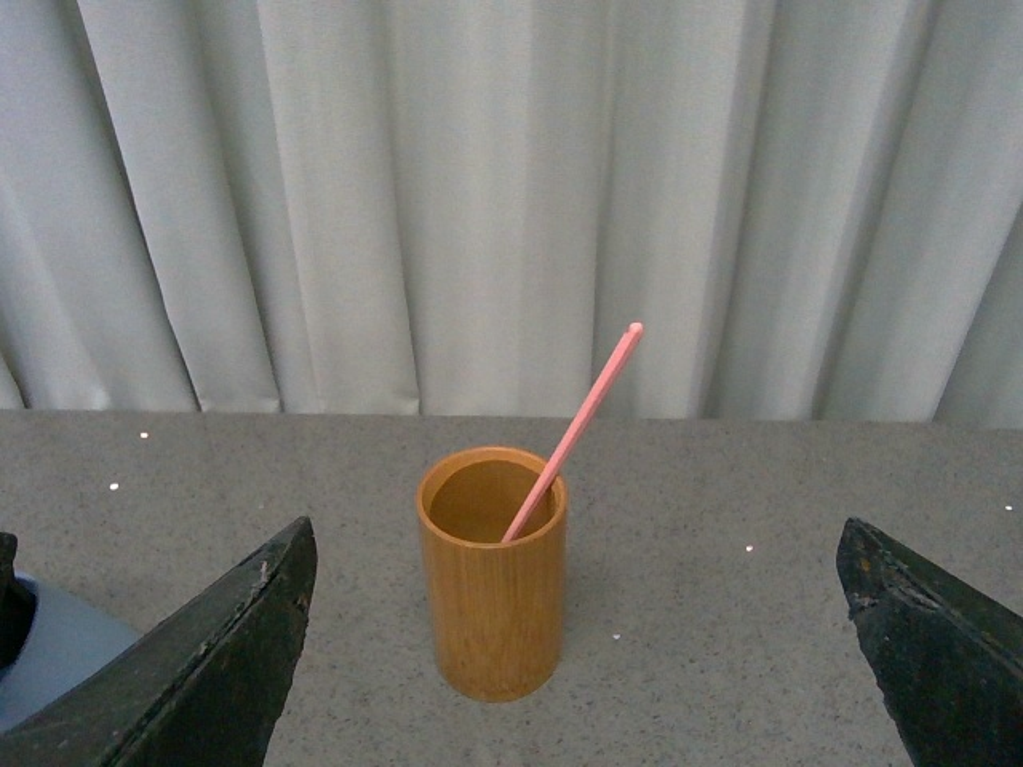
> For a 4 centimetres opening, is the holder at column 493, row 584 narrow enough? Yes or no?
no
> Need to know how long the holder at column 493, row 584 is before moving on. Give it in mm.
149 millimetres
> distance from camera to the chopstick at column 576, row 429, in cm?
34.0 centimetres
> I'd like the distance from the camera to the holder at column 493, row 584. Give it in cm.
32.6 centimetres
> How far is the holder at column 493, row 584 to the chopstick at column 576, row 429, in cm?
9.1 centimetres
